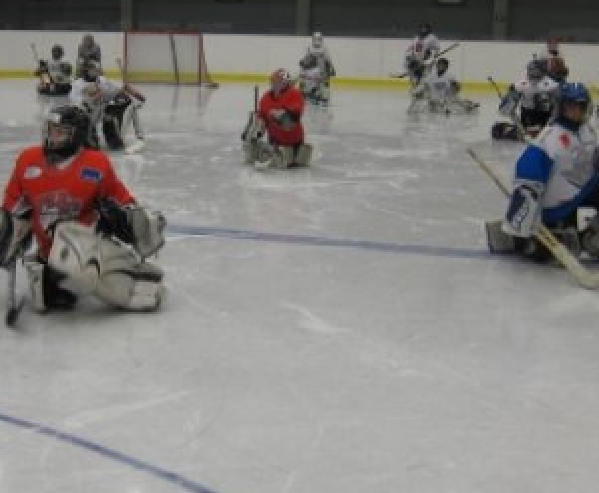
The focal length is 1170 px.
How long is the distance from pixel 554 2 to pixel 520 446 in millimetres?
24027

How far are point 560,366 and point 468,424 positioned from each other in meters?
0.97

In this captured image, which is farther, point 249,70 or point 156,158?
point 249,70

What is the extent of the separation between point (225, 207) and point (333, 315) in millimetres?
3168

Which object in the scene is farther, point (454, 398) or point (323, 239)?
point (323, 239)

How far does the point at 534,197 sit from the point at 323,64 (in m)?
10.9

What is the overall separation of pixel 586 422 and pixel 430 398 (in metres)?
0.58

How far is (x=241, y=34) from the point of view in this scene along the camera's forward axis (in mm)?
24786

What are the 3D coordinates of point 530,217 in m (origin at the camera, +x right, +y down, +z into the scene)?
(1.34, -0.17, 7.08)

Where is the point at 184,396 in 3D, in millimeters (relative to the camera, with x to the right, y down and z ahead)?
(-452, 588, 4596)

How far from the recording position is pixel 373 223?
8486mm

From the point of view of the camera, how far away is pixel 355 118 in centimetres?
1660

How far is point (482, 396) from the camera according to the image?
4.79 metres

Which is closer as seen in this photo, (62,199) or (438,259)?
(62,199)

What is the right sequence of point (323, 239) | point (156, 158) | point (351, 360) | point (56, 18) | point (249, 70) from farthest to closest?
1. point (56, 18)
2. point (249, 70)
3. point (156, 158)
4. point (323, 239)
5. point (351, 360)

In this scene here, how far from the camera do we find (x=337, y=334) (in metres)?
5.58

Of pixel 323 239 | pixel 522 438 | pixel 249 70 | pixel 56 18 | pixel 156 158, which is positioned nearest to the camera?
pixel 522 438

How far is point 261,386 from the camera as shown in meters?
4.77

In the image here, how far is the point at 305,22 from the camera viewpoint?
91.6ft

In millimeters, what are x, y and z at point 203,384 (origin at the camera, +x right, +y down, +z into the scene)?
(-387, 559, 4760)

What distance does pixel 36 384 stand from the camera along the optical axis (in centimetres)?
463

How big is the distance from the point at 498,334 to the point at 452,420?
133cm

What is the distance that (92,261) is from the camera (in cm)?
551
